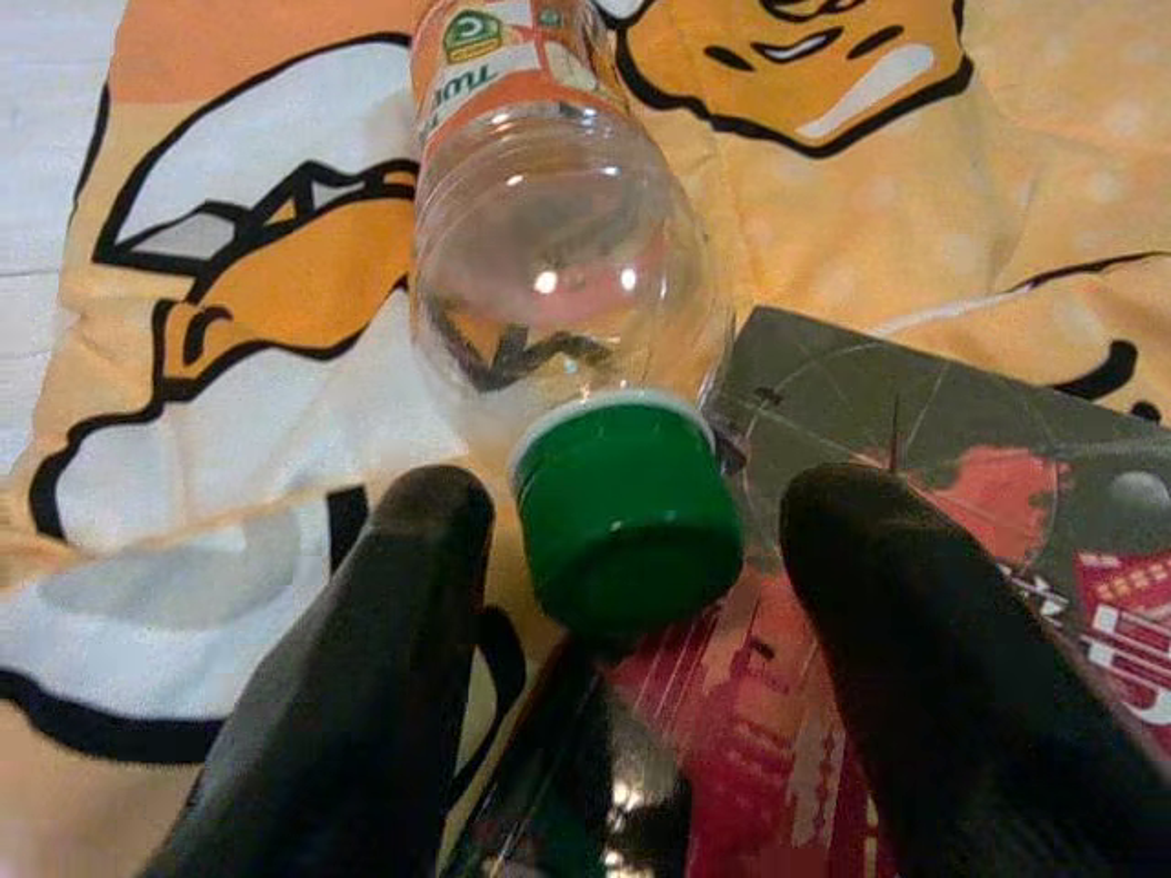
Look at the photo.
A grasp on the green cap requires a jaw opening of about 2.8 cm.
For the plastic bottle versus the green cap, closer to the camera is the green cap.
